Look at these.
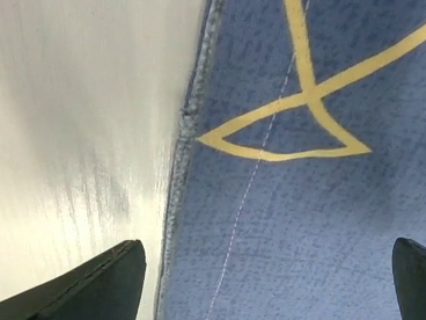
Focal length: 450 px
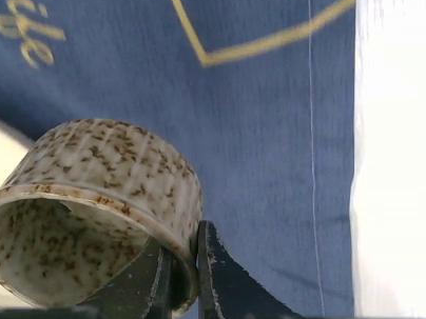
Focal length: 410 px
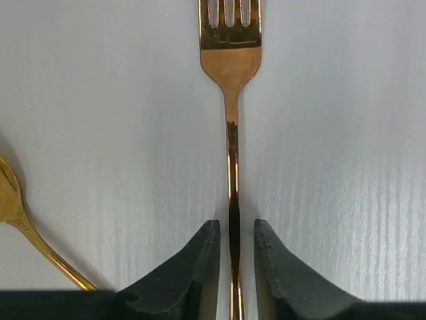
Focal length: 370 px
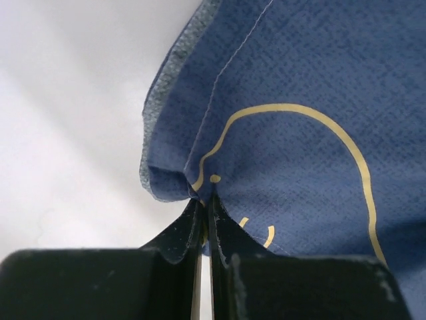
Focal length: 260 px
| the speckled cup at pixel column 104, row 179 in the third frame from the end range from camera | 4.4 in |
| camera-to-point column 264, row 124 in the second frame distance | 8.4 in |
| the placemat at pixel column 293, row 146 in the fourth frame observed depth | 5.4 in |
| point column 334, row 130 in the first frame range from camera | 5.0 in |
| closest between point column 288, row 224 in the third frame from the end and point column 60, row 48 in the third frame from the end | point column 60, row 48 in the third frame from the end |
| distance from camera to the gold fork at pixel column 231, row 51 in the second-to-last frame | 5.5 in |
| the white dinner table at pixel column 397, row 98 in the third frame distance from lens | 5.3 in |
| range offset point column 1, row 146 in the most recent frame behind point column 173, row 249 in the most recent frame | 4.7 in |
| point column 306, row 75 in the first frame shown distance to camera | 4.6 in |
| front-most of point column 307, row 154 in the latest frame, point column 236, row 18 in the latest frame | point column 236, row 18 in the latest frame |
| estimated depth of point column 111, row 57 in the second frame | 8.2 in |
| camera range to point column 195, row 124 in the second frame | 8.7 in |
